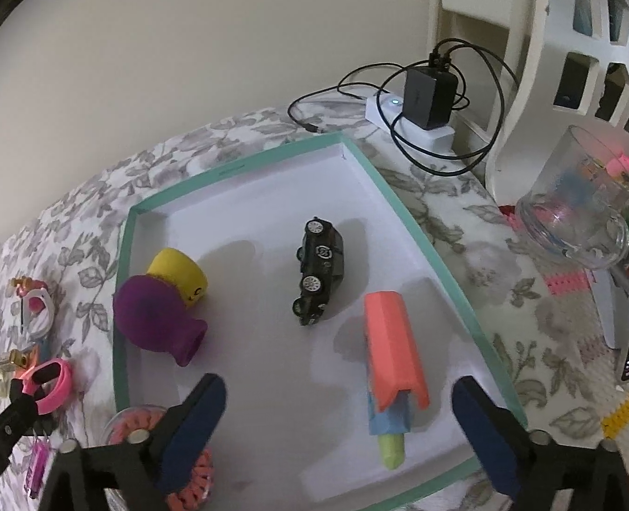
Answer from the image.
[request] Which one is more in the foreground, the black toy car seen at 320,271 or the orange coil seen at 202,482?
1) the black toy car
2) the orange coil
[reply] 2
[request] So how much further back is the teal-rimmed tray seen at 426,248 than the spot at 438,410, then?
1) 0.027 m
2) 0.071 m
3) 0.017 m
4) 0.044 m
[reply] 4
[request] From where the camera stands, is the spot at 250,419 or the spot at 212,385 closer?
1) the spot at 212,385
2) the spot at 250,419
[reply] 1
